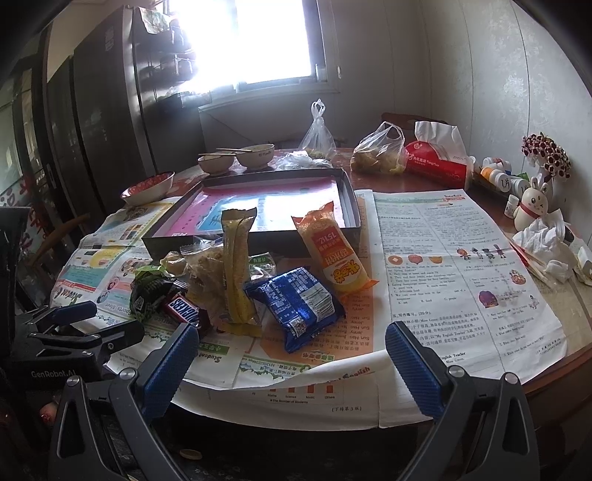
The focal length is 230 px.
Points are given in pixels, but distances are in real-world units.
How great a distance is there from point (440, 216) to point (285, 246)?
0.891 ft

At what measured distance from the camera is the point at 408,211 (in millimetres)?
346

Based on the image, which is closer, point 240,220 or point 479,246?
point 240,220

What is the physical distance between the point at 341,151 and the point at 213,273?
2.264 feet

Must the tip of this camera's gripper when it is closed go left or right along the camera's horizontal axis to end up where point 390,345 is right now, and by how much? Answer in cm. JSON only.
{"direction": "right", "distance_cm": 4.8}

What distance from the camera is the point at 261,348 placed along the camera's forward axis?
0.18 m

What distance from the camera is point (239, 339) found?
19.1cm

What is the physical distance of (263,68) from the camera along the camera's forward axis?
1088 millimetres

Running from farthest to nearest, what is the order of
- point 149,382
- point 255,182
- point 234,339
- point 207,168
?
point 207,168
point 255,182
point 234,339
point 149,382

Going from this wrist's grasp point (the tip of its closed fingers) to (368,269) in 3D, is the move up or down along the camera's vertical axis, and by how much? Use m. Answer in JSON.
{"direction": "up", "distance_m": 0.024}

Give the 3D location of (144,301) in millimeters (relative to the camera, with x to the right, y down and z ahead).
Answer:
(-159, 46, 202)

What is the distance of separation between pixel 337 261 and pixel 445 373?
0.502 feet

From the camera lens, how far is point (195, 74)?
0.97 m

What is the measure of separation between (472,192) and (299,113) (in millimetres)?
1170

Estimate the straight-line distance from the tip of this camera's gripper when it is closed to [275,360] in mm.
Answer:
65

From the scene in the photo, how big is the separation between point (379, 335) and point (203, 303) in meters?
0.18

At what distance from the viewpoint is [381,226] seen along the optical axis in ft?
1.03

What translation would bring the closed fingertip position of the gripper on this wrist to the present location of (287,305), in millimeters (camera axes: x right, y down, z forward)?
(-6, 2, 56)

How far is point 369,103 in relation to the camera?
43.62 inches

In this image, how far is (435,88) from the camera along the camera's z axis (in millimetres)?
884

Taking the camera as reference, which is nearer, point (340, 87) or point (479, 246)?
point (479, 246)

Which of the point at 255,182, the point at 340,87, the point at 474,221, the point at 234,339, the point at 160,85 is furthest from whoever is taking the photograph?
the point at 340,87

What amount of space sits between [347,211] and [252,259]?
170 millimetres

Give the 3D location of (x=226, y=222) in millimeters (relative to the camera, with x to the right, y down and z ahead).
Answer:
(-61, -33, 199)

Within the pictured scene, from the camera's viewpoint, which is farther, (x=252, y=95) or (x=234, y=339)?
(x=252, y=95)

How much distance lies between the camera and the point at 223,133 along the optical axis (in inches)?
51.38

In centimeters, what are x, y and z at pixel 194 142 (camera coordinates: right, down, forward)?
(-62.6, -73.5, 120.2)
